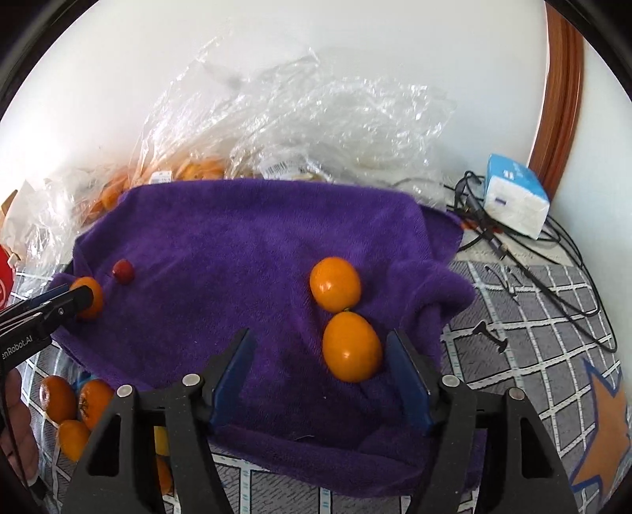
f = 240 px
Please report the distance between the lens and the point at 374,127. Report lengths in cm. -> 24.9 centimetres
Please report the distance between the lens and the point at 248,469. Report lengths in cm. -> 9.3 centimetres
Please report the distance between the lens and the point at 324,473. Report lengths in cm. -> 7.1 centimetres
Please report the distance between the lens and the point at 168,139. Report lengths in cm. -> 26.4 centimetres
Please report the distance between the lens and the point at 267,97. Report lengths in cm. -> 25.0 centimetres
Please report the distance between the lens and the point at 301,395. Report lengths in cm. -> 11.9 centimetres
